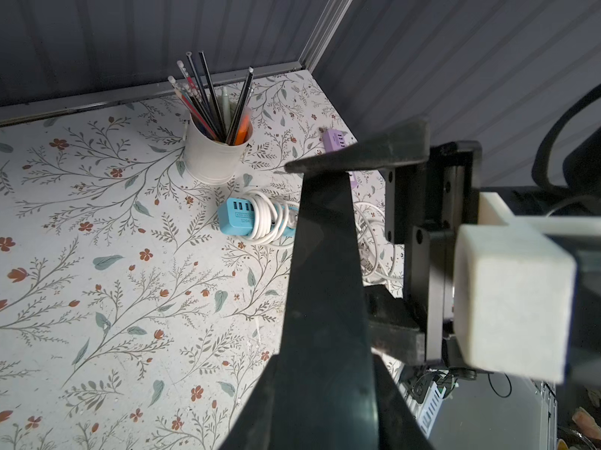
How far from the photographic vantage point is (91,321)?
0.347 m

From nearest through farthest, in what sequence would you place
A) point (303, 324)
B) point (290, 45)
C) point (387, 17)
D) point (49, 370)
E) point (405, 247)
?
1. point (303, 324)
2. point (405, 247)
3. point (49, 370)
4. point (387, 17)
5. point (290, 45)

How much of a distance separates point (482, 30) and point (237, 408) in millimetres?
781

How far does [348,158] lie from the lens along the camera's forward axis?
0.447 ft

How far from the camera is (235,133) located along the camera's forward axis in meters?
0.435

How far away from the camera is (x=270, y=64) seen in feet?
2.285

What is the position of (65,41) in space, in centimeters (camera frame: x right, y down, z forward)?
(-32.2, -23.8, 38.2)

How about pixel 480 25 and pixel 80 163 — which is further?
pixel 480 25

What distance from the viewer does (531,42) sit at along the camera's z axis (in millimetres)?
441

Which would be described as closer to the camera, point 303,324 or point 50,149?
point 303,324

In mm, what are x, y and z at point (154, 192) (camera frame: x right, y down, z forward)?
(-234, -50, 434)

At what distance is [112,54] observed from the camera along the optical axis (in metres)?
0.432

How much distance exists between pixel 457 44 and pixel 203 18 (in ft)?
1.690

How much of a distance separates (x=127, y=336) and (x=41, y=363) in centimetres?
7.9

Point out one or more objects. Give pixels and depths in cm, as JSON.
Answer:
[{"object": "white pencil cup", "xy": [215, 156], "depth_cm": 41.1}, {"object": "table", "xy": [79, 273], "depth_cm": 36.0}, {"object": "blue power strip", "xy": [236, 220], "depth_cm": 41.1}]

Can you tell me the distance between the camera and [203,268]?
42.8 centimetres

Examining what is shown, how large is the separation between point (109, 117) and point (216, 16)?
0.253m

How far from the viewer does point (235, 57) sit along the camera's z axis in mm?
598
